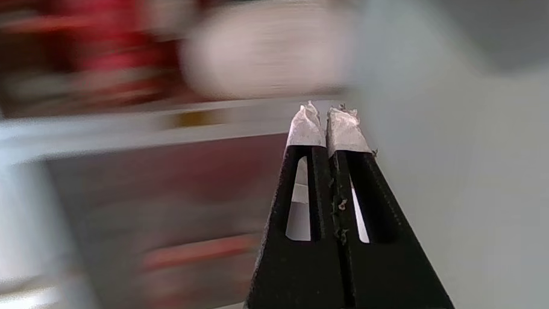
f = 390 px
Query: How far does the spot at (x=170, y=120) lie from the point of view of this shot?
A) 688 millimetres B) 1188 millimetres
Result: A) 688 millimetres
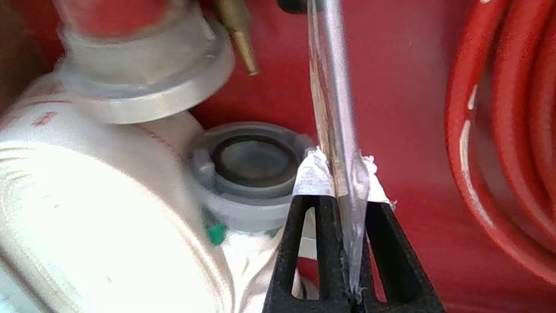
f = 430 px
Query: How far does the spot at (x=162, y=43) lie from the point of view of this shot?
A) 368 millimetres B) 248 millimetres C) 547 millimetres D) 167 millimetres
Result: B) 248 millimetres
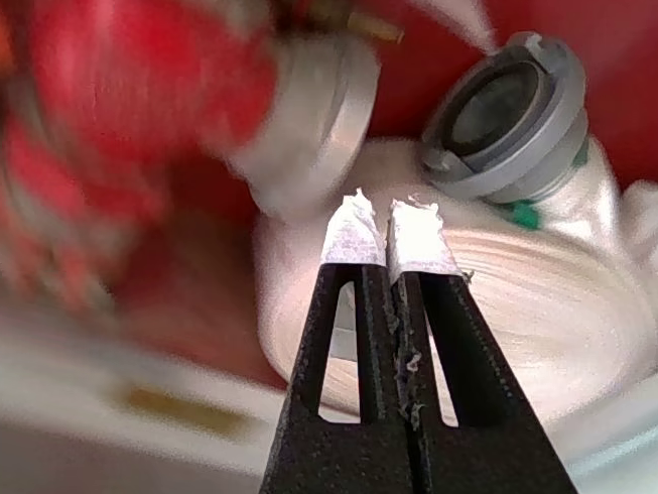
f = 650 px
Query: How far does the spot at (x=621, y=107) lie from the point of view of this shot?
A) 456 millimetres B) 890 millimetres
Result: A) 456 millimetres
